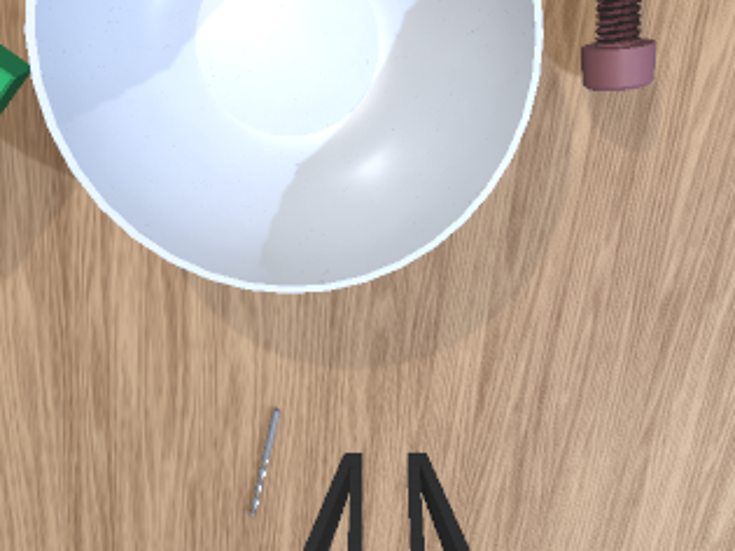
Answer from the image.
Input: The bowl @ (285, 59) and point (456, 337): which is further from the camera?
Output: point (456, 337)
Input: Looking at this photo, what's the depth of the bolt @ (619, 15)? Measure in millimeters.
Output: roughly 314 millimetres
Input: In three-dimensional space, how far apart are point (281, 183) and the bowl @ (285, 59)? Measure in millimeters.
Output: roughly 51 millimetres
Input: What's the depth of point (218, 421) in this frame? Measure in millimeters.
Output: roughly 376 millimetres
